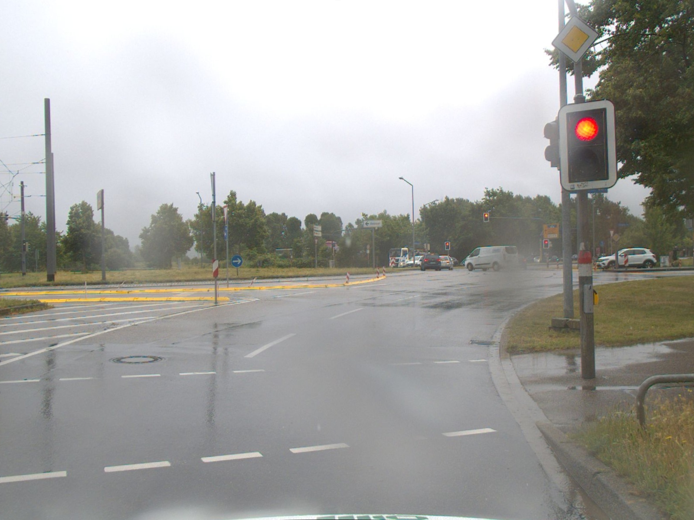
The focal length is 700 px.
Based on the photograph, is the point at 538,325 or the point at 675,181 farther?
the point at 675,181

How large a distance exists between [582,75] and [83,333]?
31.7ft

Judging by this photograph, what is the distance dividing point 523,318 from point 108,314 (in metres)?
9.70

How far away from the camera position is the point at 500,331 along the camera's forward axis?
1390 cm

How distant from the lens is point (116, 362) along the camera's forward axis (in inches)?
383

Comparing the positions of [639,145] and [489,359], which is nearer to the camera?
[489,359]

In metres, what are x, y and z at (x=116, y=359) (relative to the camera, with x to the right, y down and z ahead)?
(-3.25, 1.34, 9.84)

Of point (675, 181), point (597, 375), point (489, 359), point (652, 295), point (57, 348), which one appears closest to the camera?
point (597, 375)

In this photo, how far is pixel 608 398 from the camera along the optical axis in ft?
24.3

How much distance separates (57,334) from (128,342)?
211 cm

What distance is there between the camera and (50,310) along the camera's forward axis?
1788cm

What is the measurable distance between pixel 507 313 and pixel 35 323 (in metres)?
10.8

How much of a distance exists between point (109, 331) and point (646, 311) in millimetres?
12103

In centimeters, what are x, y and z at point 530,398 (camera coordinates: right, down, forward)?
(196, 141, 753)

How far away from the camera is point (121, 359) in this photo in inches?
386

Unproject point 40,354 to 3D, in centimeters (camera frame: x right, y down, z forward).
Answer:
(-468, 137, 1062)

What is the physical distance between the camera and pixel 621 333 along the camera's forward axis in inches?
472

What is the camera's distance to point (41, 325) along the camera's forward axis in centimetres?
1418

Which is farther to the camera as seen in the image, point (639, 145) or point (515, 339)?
point (639, 145)

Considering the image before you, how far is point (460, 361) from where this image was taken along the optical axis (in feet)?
33.4

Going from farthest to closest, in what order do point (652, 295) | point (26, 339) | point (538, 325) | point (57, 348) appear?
point (652, 295), point (538, 325), point (26, 339), point (57, 348)

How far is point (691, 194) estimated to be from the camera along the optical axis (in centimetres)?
2449

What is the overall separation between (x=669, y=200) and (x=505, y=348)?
56.2ft
